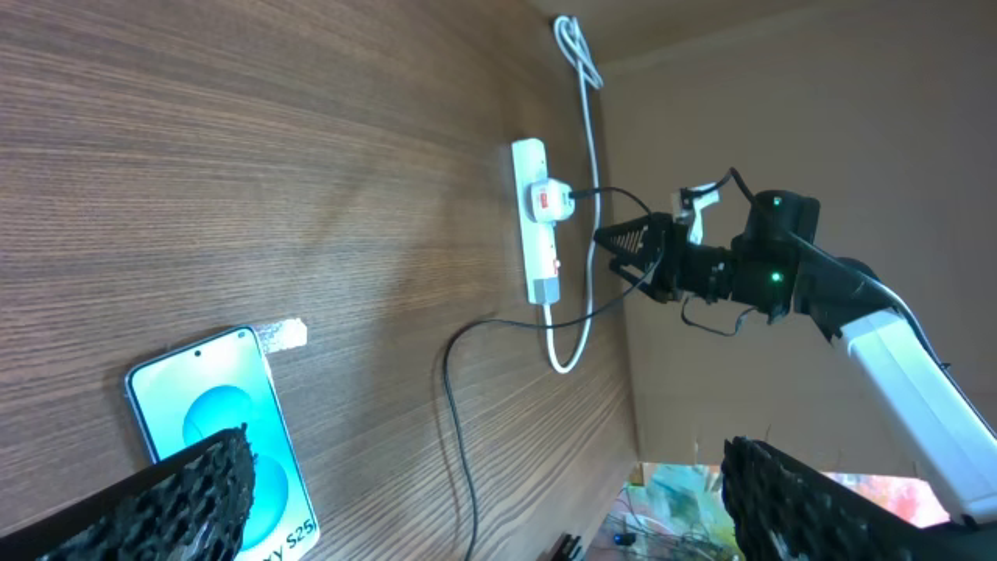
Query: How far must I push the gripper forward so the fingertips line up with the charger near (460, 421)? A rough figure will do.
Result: About 30cm.
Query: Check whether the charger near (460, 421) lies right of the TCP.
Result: Nope.
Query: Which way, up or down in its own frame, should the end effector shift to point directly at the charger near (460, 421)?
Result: Down.
